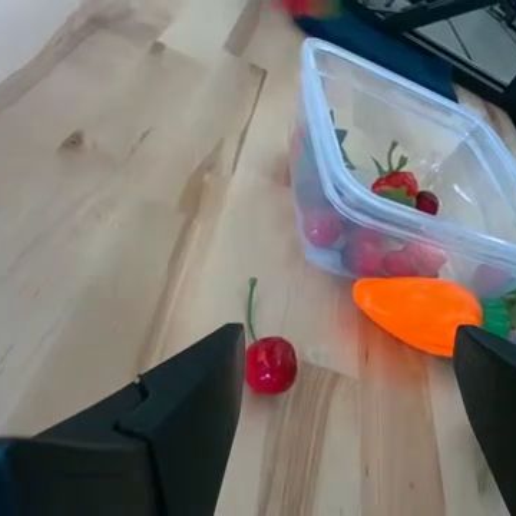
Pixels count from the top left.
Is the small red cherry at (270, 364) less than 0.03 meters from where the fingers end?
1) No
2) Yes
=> 1)
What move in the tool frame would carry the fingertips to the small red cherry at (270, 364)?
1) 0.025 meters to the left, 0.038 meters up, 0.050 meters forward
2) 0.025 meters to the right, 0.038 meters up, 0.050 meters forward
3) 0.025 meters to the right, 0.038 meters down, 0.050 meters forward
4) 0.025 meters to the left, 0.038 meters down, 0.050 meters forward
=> 4)
